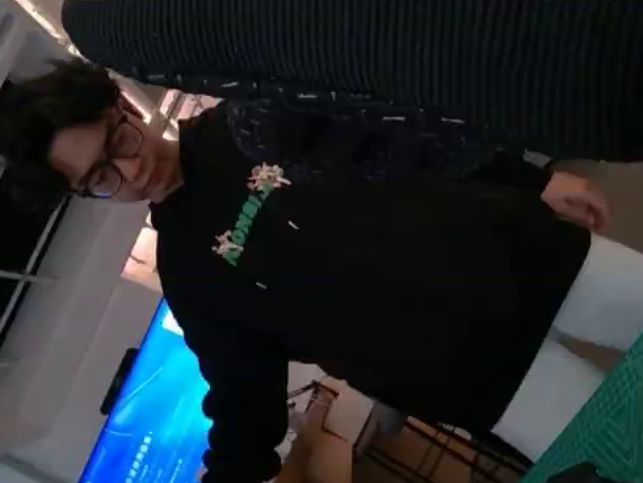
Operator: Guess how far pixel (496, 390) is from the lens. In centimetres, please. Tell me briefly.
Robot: The camera is separated from pixel (496, 390) by 70.4 centimetres.
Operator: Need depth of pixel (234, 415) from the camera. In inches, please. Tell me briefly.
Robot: The z-distance from the camera to pixel (234, 415) is 31.0 inches.
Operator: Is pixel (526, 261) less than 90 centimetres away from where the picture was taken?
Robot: Yes
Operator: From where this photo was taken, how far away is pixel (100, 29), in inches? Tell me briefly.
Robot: Pixel (100, 29) is at a depth of 3.4 inches.
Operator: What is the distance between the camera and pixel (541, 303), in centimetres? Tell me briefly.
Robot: From where the picture was taken, pixel (541, 303) is about 69.3 centimetres away.
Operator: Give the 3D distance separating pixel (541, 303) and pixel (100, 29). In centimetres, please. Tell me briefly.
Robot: Measured in 3D, the distance from pixel (541, 303) to pixel (100, 29) is 69.8 centimetres.
